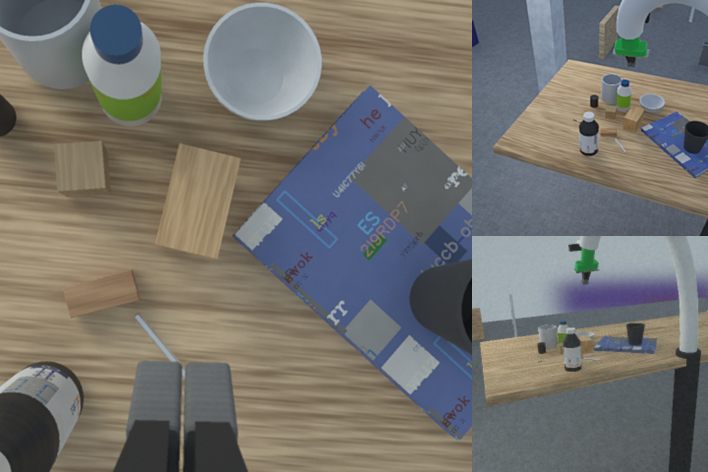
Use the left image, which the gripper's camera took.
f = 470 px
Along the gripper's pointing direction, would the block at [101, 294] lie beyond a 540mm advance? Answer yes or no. No
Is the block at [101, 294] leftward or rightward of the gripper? Hmm, left.
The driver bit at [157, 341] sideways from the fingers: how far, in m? It's 0.024m left.
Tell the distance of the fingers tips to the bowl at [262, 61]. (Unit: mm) The fingertips are 337mm from the bowl at [262, 61].
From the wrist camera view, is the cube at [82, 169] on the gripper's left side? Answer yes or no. Yes
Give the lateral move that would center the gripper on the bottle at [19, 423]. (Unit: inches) Close to 3.7in left.
